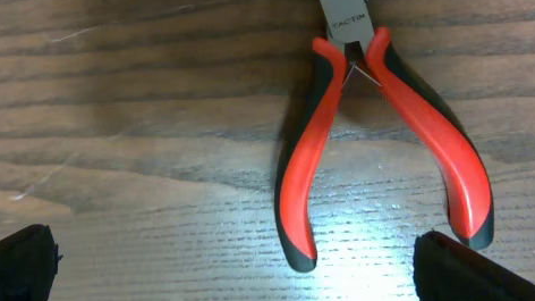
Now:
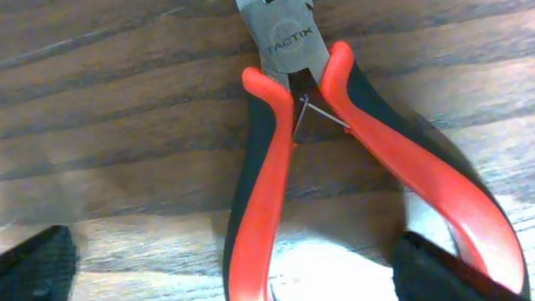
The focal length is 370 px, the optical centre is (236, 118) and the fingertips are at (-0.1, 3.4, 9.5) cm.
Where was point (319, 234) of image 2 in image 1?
[348, 167]
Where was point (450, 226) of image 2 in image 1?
[443, 172]
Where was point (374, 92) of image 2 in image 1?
[402, 64]
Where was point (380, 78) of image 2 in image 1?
[406, 57]
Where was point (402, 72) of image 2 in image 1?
[422, 55]
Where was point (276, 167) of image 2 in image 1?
[327, 107]
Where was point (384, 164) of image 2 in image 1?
[403, 117]
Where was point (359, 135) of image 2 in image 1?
[389, 93]
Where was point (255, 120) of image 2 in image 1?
[316, 76]
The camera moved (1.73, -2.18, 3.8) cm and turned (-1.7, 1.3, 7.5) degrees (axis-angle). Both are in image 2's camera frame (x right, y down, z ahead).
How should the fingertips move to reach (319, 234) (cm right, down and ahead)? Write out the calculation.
Match in image 1: (348, 167)
Lens distortion: small
Corrected for the turn = (348, 167) rotated by (1.7, -1.3, -7.5) degrees = (343, 141)
Disparity in y = 141 − 234 = -93 px
Pixels from centre = 141 − 118 = 23 px
Depth = (focal length × move down − pixels from centre × move ahead) ÷ disparity = (370 × (-2.18) − 23 × 3.8) ÷ (-93) = (-806.6 − 87.4) ÷ (-93) = -894 ÷ (-93) = 9.6 cm
Right of the camera = (x − centre x) × depth ÷ focal length = (319 − 236) × 9.6 ÷ 370 = 2.2 cm
Down from the camera = (y − centre y) × depth ÷ focal length = (234 − 118) × 9.6 ÷ 370 = 3.0 cm
Offset = (right, down, depth) − fingertips = (2.2, 3.0, 9.6) − (-0.1, 3.4, 9.5) = (2.3, -0.4, 0.1) cm
Between the fingers? maybe
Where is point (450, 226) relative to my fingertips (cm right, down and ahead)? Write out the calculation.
Match in image 1: (443, 172)
Lens distortion: small
Corrected for the turn = (443, 172) rotated by (1.7, -1.3, -7.5) degrees = (436, 134)
Disparity in y = 134 − 226 = -92 px
Pixels from centre = 134 − 118 = 16 px
Depth = (focal length × move down − pixels from centre × move ahead) ÷ disparity = (370 × (-2.18) − 16 × 3.8) ÷ (-92) = (-806.6 − 60.8) ÷ (-92) = -867.4 ÷ (-92) = 9.4 cm
Right of the camera = (x − centre x) × depth ÷ focal length = (450 − 236) × 9.4 ÷ 370 = 5.4 cm
Down from the camera = (y − centre y) × depth ÷ focal length = (226 − 118) × 9.4 ÷ 370 = 2.7 cm
Offset = (right, down, depth) − fingertips = (5.4, 2.7, 9.4) − (-0.1, 3.4, 9.5) = (5.5, -0.7, -0.1) cm
Between the fingers? no
